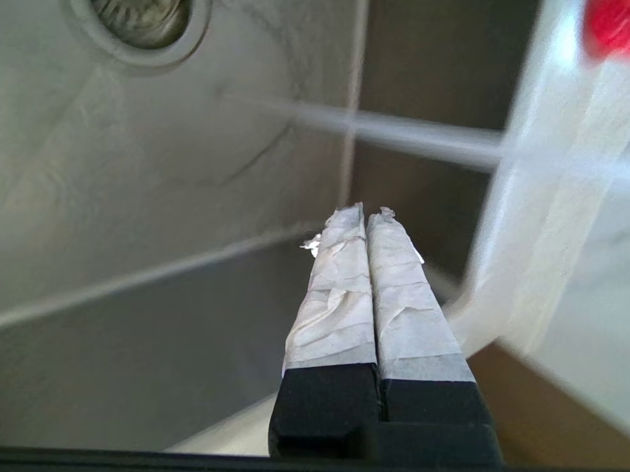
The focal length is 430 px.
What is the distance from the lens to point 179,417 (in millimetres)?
340

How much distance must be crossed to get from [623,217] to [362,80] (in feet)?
1.058

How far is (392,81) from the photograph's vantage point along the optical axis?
470 millimetres

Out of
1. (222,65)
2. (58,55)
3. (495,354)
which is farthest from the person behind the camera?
(495,354)

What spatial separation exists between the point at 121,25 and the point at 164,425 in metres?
0.332

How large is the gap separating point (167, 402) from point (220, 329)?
0.291 feet

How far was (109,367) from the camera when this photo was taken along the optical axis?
1.218ft

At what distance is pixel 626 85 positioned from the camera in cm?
41.1

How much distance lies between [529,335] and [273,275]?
0.348m

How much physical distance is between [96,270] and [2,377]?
0.390ft

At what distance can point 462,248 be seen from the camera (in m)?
0.455

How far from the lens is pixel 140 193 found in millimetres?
423

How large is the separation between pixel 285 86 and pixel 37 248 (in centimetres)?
29.4

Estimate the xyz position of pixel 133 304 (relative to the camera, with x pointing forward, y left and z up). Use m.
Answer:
(0.435, 0.185, -0.070)

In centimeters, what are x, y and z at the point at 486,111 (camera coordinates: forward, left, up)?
(39.8, -16.1, 11.7)

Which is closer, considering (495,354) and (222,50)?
(222,50)

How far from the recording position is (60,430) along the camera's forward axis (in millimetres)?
320

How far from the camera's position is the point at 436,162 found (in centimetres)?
45.2

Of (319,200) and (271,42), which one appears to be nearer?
(271,42)

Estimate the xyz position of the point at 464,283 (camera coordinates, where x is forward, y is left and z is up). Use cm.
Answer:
(46.5, -16.4, -5.2)

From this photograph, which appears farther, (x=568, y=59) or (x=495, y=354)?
(x=495, y=354)

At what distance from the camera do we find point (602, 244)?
46.5cm

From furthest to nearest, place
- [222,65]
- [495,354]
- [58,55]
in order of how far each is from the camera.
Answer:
1. [495,354]
2. [222,65]
3. [58,55]
